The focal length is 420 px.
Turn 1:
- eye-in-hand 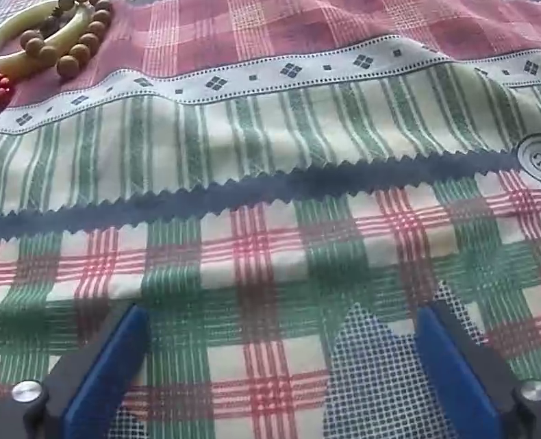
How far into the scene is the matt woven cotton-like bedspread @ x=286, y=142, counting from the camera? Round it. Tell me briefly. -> About 16 cm from the camera.
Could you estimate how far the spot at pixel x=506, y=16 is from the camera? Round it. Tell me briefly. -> 22 cm or so.
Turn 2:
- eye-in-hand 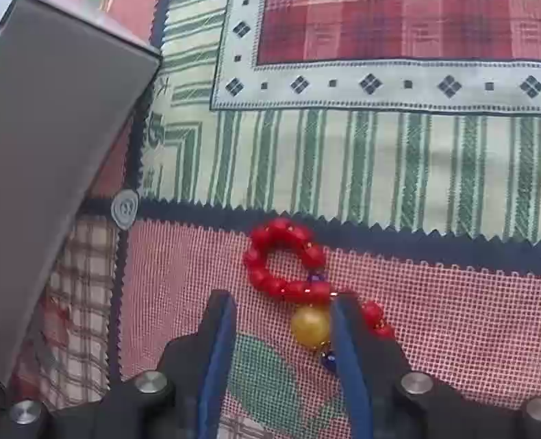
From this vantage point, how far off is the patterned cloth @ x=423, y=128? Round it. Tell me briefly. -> Around 15 cm.
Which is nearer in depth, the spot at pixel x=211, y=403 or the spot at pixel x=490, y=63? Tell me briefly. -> Pretty sure it's the spot at pixel x=211, y=403.
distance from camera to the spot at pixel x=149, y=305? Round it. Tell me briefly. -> Roughly 22 cm from the viewpoint.
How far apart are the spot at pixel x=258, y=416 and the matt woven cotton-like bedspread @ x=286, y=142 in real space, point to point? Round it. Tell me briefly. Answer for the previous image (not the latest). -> About 10 cm, straight-line.
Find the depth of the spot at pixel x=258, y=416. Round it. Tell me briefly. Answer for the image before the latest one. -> Its depth is about 10 cm.
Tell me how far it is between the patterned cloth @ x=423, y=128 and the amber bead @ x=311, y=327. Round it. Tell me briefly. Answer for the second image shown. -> Just about 9 cm.
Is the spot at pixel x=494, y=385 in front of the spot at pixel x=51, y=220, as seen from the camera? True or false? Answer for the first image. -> true
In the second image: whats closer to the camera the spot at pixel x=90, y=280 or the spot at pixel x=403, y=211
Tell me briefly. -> The spot at pixel x=403, y=211, I think.
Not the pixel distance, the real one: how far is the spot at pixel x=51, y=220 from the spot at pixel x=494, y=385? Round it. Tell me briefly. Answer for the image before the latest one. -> ~15 cm
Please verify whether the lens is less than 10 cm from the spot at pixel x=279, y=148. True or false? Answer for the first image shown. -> false
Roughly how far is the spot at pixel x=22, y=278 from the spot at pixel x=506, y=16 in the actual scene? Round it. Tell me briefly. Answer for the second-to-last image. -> About 30 cm apart.
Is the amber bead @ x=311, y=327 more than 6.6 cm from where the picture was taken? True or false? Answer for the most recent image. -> true
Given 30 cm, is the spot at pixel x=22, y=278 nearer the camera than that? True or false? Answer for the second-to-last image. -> true
